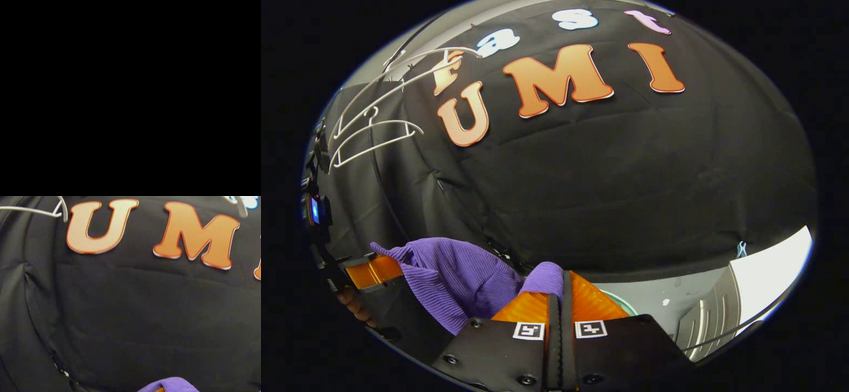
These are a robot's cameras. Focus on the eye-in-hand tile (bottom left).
Judging by eye, the point at (156, 266) is 0.61 m from the camera.
Between the point at (149, 245) and the point at (156, 266), the distance is 0.10 m.
The distance between the lens and the point at (256, 279) is 0.53 m.
Relative to the camera, the point at (96, 332) sits at a depth of 0.71 m.
The point at (193, 330) sits 0.62 m from the camera.
